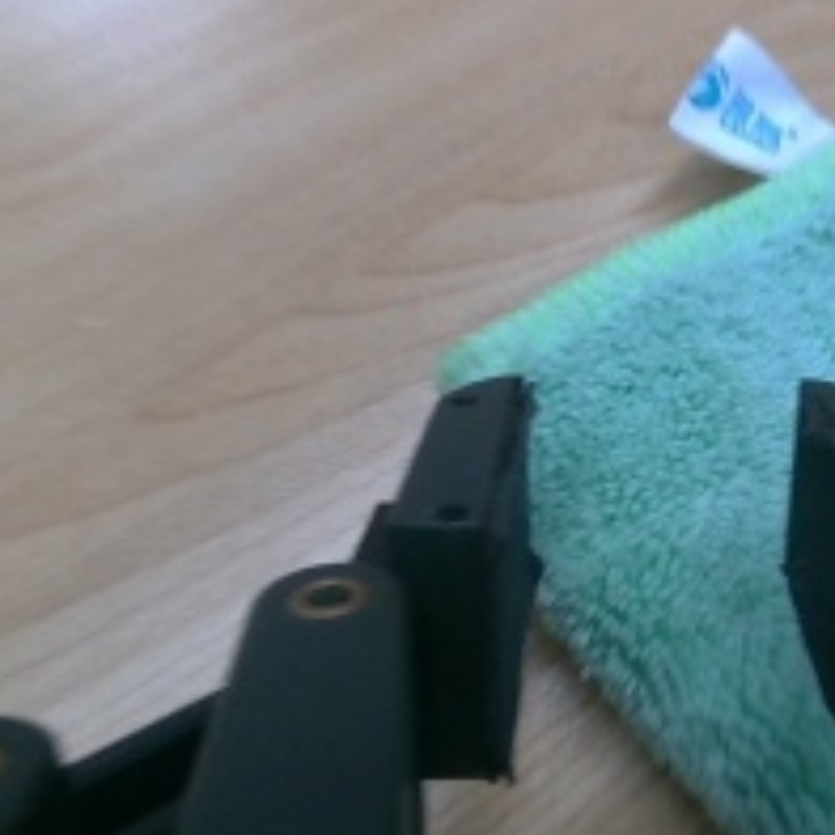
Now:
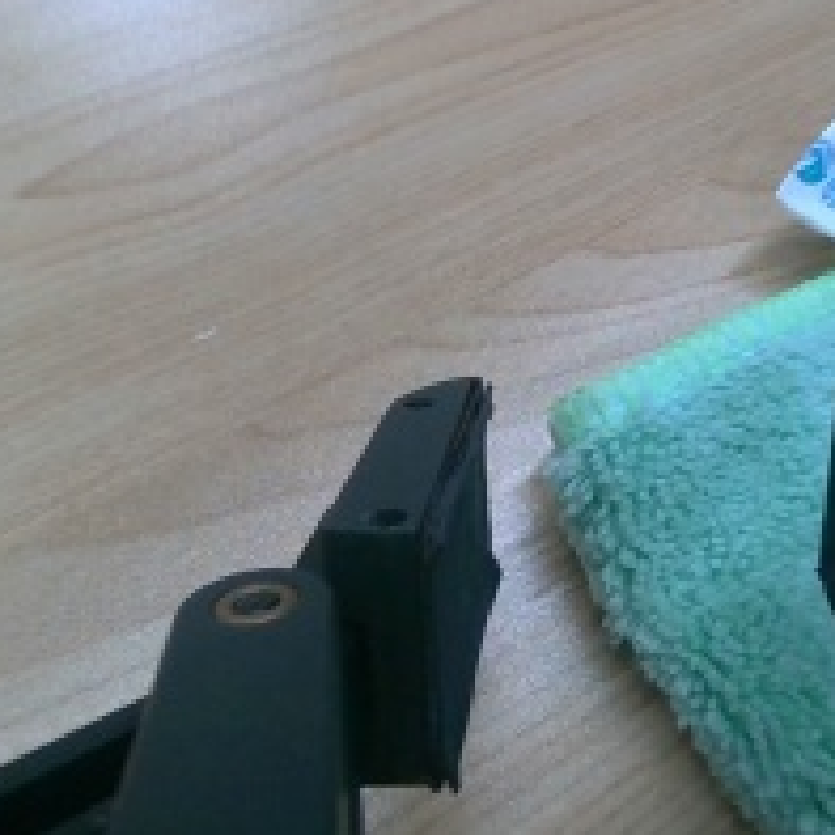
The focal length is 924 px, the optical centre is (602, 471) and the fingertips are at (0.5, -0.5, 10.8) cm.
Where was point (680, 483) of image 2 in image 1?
[567, 430]
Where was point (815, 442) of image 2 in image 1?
[707, 377]
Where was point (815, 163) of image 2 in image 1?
[710, 87]
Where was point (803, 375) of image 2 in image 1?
[692, 308]
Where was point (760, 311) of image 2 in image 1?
[648, 246]
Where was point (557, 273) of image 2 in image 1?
[453, 227]
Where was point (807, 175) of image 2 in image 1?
[701, 101]
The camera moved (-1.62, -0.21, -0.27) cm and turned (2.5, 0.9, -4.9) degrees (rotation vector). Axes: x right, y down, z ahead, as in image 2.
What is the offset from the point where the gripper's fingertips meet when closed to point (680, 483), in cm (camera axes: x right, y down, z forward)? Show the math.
Match in image 1: (567, 430)
Lens distortion: small
Without the rotation = (567, 430) rotated by (-2.5, -0.9, 4.9) degrees = (554, 467)
Disparity in x = 554 − 680 = -126 px
Pixels from centre = 554 − 602 = -48 px
Depth = (focal length × move right − pixels from centre × move ahead) ÷ disparity = (924 × (-1.62) − (-48) × (-0.27)) ÷ (-126) = (-1496.88 − 12.96) ÷ (-126) = -1509.84 ÷ (-126) = 12.0 cm
Right of the camera = (x − centre x) × depth ÷ focal length = (680 − 602) × 12.0 ÷ 924 = 1.0 cm
Down from the camera = (y − centre y) × depth ÷ focal length = (483 − 471) × 12.0 ÷ 924 = 0.2 cm
From the fingertips = (right, down, depth) − fingertips = (1.0, 0.2, 12.0) − (0.5, -0.5, 10.8) = (0.5, 0.7, 1.2) cm
If I closed now, would that point be between the fingertips? maybe
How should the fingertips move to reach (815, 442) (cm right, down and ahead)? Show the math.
Match in image 1: (707, 377)
Lens distortion: small
Without the rotation = (707, 377) rotated by (-2.5, -0.9, 4.9) degrees = (698, 426)
Disparity in x = 698 − 815 = -117 px
Pixels from centre = 698 − 602 = 96 px
Depth = (focal length × move right − pixels from centre × move ahead) ÷ disparity = (924 × (-1.62) − 96 × (-0.27)) ÷ (-117) = (-1496.88 − (-25.92)) ÷ (-117) = -1470.96 ÷ (-117) = 12.6 cm
Right of the camera = (x − centre x) × depth ÷ focal length = (815 − 602) × 12.6 ÷ 924 = 2.9 cm
Down from the camera = (y − centre y) × depth ÷ focal length = (442 − 471) × 12.6 ÷ 924 = -0.4 cm
From the fingertips = (right, down, depth) − fingertips = (2.9, -0.4, 12.6) − (0.5, -0.5, 10.8) = (2.4, 0.1, 1.8) cm
If I closed now, would that point be between the fingertips? no
